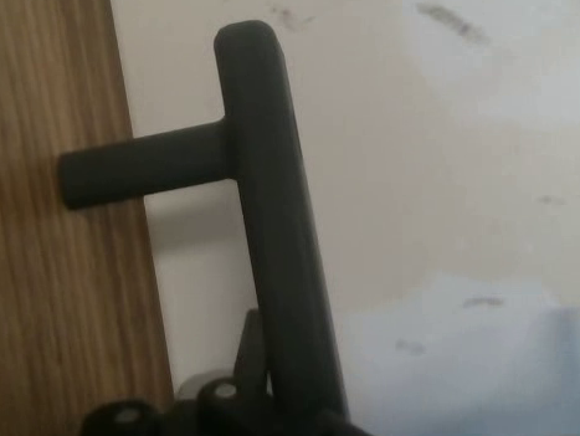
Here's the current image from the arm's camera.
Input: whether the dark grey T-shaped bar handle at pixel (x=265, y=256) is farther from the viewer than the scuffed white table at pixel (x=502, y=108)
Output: no
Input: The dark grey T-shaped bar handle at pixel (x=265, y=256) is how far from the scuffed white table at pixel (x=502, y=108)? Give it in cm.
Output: 10.9 cm
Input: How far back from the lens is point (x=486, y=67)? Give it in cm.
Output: 22.6 cm
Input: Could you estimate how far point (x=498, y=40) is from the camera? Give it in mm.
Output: 226 mm
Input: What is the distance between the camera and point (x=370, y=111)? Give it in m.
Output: 0.232 m
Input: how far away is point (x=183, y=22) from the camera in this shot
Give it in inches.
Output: 9.6 in
